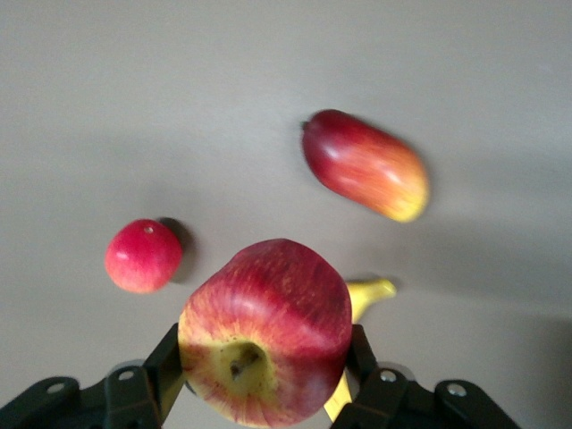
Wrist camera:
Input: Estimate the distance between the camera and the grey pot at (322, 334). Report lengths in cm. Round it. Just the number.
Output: Not in frame
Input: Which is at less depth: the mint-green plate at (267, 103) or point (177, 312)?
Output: Not in view
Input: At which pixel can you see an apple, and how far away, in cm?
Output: (264, 329), 12 cm
